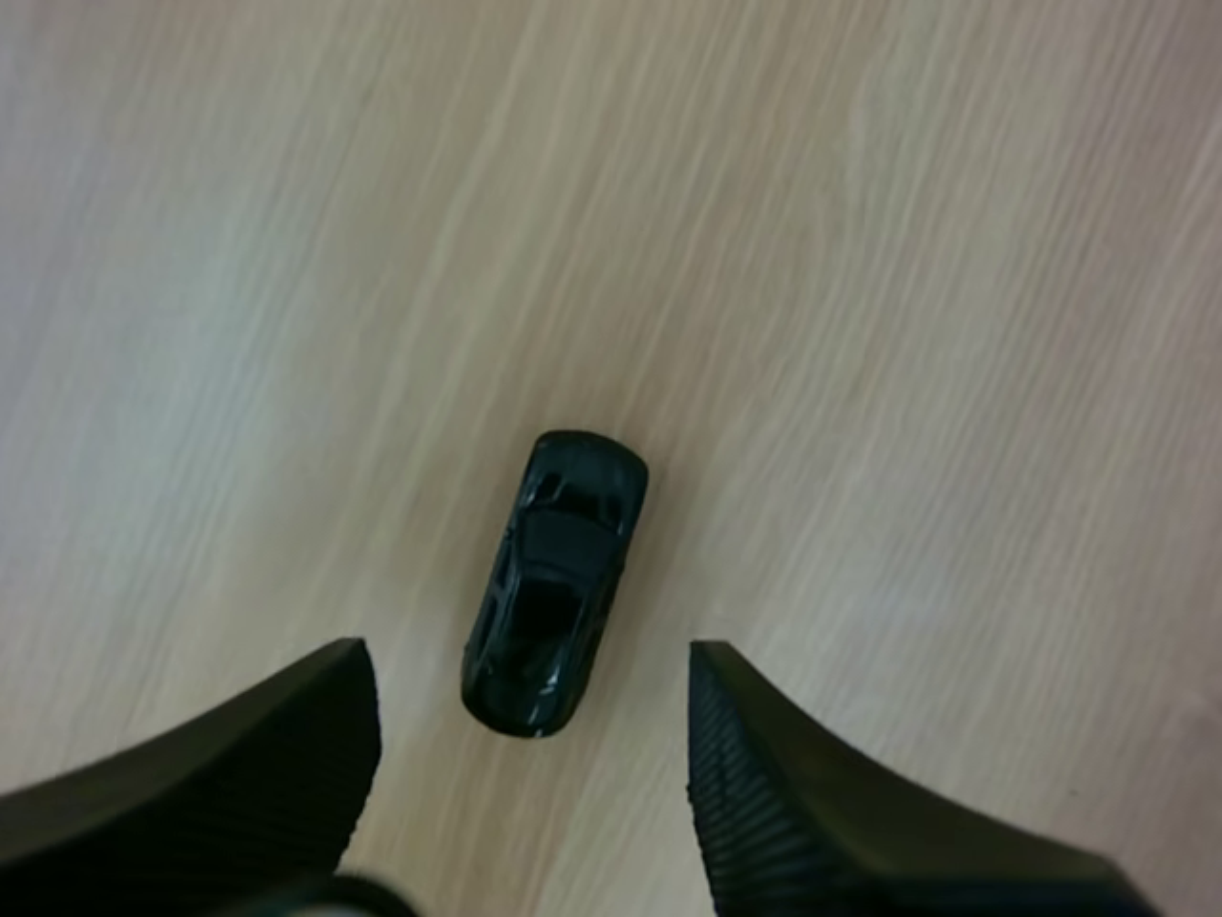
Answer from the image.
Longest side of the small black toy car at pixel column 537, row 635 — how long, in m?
about 0.068 meters
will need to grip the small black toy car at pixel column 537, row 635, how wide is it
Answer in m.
about 0.026 meters
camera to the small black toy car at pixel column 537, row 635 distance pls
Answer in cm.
about 15.8 centimeters
